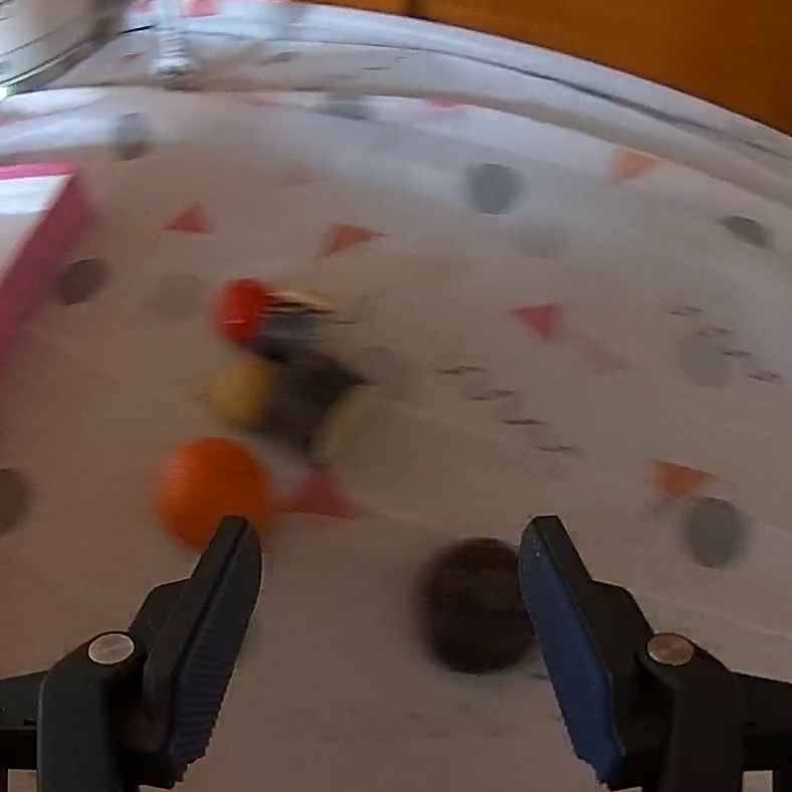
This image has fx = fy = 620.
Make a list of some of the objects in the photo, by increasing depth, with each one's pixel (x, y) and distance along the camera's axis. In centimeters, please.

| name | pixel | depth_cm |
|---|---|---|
| orange fruit | [205, 481] | 18.8 |
| small yellow fruit | [240, 395] | 22.5 |
| red tomato | [239, 309] | 24.7 |

